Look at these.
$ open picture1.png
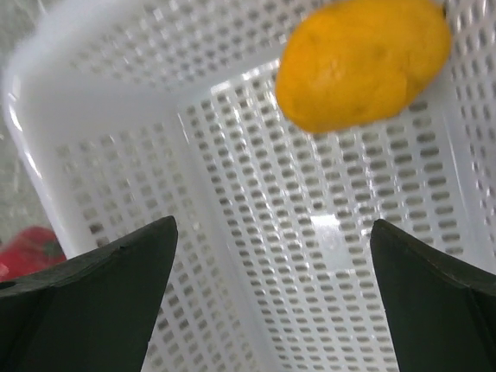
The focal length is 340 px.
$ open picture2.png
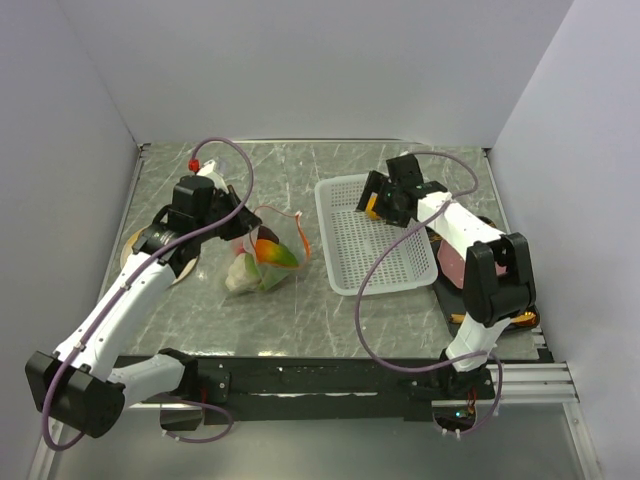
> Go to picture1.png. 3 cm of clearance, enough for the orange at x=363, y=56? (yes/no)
No.
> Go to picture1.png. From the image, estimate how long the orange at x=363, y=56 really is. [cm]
8.7 cm.
